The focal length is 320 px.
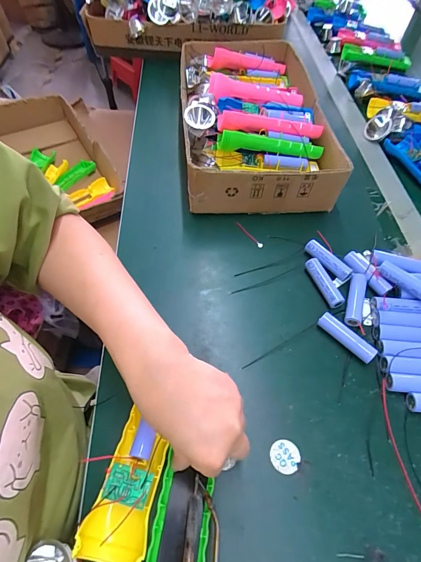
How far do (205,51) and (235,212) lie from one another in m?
0.389

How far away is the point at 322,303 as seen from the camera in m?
0.387

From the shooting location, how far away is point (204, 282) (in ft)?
1.318

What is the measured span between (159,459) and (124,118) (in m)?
0.874

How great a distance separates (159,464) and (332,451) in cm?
15.9

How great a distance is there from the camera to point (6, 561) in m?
0.187

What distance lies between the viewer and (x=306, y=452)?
297 mm

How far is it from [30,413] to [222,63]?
685mm

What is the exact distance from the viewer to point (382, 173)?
20.91 inches

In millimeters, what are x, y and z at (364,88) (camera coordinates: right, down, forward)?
(306, -383, 636)

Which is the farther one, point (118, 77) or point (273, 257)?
point (118, 77)

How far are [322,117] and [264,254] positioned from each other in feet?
0.831

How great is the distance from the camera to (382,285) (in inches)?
15.11

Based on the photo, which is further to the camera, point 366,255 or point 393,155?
point 393,155

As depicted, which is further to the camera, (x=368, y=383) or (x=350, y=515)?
(x=368, y=383)

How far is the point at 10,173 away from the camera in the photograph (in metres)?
0.240

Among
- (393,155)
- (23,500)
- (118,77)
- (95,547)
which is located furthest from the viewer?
(118,77)

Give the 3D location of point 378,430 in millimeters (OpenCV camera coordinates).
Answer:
(162, 144, 309)

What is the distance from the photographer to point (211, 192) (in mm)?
424

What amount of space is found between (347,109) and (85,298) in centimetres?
62.1

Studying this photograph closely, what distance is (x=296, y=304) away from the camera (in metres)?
0.387

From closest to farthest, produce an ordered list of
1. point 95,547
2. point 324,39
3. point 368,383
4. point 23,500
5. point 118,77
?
point 23,500
point 95,547
point 368,383
point 324,39
point 118,77

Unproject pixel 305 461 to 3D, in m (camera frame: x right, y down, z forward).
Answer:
(0.087, 0.165, 0.293)
